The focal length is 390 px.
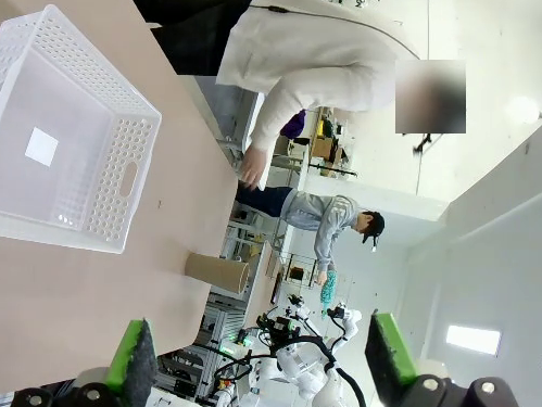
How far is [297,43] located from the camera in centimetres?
106.0

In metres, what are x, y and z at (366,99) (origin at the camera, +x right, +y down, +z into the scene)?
(0.272, -0.293, 1.065)

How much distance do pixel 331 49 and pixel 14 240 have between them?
92.7 centimetres

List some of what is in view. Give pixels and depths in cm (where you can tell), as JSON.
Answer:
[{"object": "basket", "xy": [43, 165], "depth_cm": 47.1}, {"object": "cup", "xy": [218, 270]}]

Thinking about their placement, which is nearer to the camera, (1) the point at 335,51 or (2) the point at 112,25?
(2) the point at 112,25

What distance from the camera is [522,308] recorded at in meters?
2.251

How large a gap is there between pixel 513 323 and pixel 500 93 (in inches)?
121.91

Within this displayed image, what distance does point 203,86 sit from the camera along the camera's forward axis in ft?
8.530

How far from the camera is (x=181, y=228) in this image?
3.855 ft

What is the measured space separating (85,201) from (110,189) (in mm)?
55

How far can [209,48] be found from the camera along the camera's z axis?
1139 mm

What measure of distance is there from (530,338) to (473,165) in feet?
8.979

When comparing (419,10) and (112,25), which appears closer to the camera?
(112,25)

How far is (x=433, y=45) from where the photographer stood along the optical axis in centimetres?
451.2

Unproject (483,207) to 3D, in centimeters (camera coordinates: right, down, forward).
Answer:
(212.1, 4.0, 353.2)

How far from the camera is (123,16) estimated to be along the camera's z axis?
594 millimetres

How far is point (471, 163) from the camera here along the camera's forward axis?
4.307 metres

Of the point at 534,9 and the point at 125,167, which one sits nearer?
the point at 125,167
